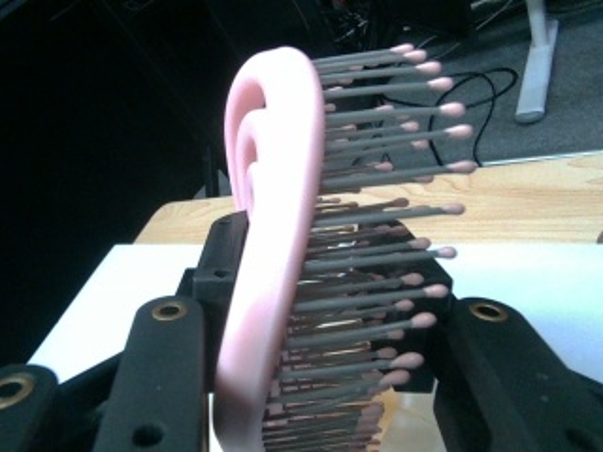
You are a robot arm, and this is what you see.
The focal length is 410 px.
In this image, the depth of the pink brush seen at (279, 234) is roughly 59 mm.
Pixel (438, 40) is more remote from the camera than pixel (560, 164) by 1443 mm.
The range from the camera to pixel (19, 136) is 991 mm.
The distance separating pixel (477, 330) and the pink brush seen at (279, 234) is roughly 38 mm.
Weighing pixel (249, 371) against pixel (477, 130) for camera distance, the nearer is pixel (249, 371).
The straight-line distance between pixel (560, 164) and pixel (289, 100) is 324 mm.
